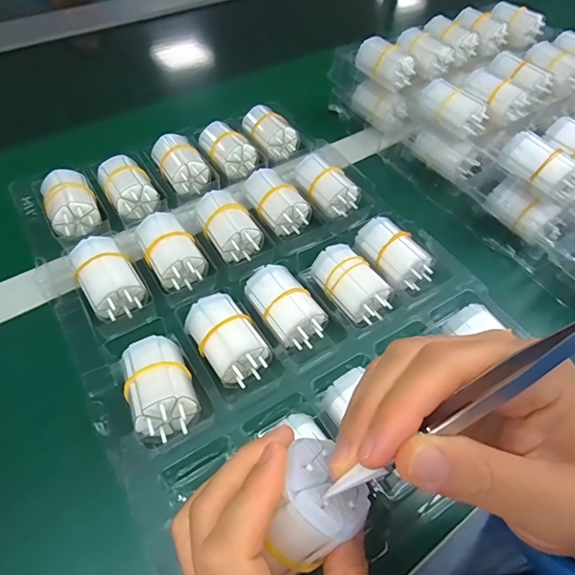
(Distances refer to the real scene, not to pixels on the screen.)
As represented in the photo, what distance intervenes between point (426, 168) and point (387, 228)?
127 mm

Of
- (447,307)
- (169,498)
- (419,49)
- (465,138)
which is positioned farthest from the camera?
(419,49)

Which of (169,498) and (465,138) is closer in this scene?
(169,498)

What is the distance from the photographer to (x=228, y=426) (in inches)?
11.24

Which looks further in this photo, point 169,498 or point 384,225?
point 384,225

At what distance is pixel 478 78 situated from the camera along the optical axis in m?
0.42

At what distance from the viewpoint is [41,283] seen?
34.4 cm

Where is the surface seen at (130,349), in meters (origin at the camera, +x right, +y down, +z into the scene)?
(-0.102, 0.040, 0.280)

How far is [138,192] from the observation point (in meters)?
0.37

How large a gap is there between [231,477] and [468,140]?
1.174 ft

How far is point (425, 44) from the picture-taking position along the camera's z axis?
447 millimetres

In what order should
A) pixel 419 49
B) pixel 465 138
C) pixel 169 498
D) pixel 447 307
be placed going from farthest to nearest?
pixel 419 49
pixel 465 138
pixel 447 307
pixel 169 498

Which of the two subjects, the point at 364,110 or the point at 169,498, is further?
the point at 364,110

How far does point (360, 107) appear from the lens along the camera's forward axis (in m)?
0.46

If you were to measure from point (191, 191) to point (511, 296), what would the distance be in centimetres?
31.0

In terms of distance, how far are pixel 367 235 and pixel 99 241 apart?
21.0 cm

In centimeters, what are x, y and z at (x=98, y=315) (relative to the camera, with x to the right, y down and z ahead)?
(-13.7, 2.0, 31.3)

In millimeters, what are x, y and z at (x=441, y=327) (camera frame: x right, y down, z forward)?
(113, 30, 316)

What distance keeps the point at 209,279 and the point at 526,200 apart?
10.88 inches

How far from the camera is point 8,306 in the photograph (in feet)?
1.10

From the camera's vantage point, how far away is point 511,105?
40.6cm

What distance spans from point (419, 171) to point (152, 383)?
33.1 centimetres

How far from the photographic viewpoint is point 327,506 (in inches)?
6.09
